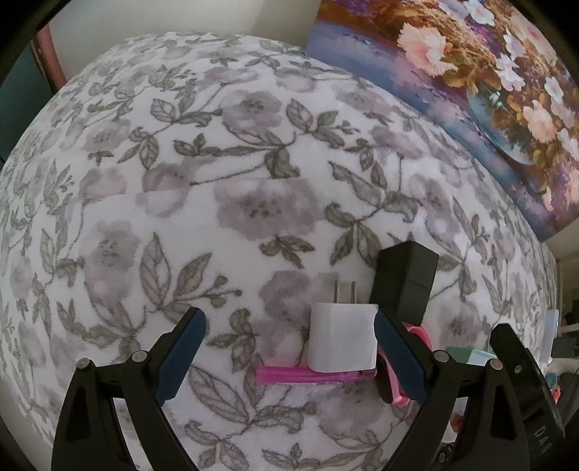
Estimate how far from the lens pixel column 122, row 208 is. I'd estimate 5.7 inches.
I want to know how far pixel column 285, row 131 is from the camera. 7.3 inches from the camera.
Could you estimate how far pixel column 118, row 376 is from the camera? Approximately 2.0 inches.
